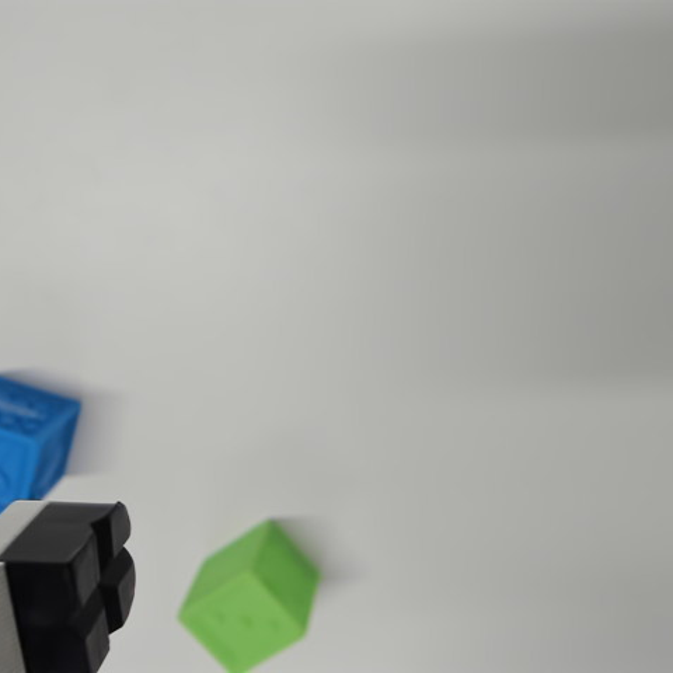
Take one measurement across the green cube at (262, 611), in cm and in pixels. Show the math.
Real size ≈ 7.6 cm
Endpoints: (213, 554), (290, 644)
Apparent size = sqrt((290 - 213)^2 + (644 - 554)^2) = 118 px
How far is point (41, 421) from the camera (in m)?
0.396
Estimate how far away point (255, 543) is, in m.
0.430
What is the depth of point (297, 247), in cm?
39.7
